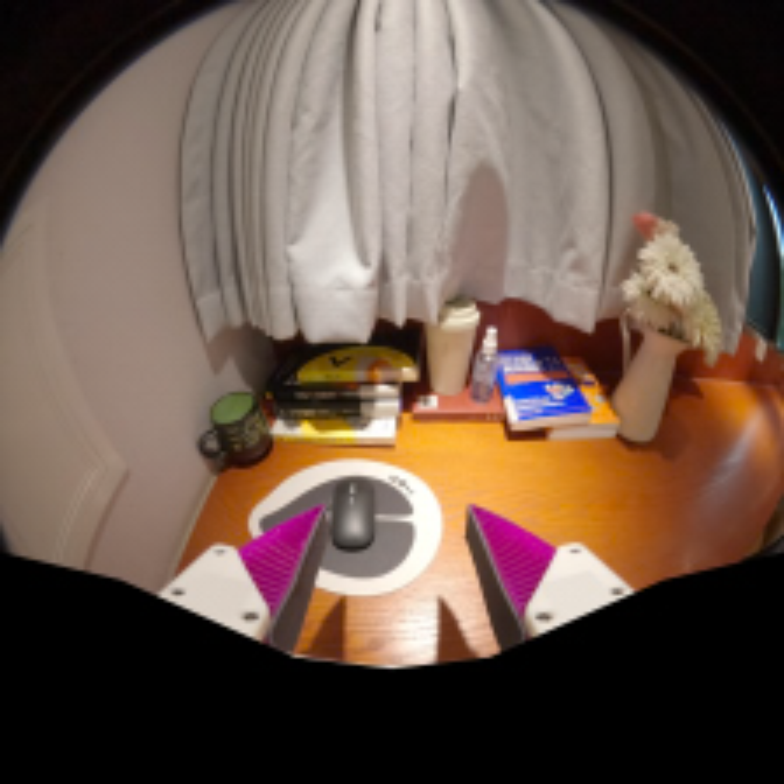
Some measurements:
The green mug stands 9.9 cm high.
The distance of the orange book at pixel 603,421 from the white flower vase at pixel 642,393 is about 9.3 cm.
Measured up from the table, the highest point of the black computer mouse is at 2.7 cm.
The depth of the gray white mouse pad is 36.0 cm.
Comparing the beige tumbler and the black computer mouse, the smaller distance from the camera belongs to the black computer mouse.
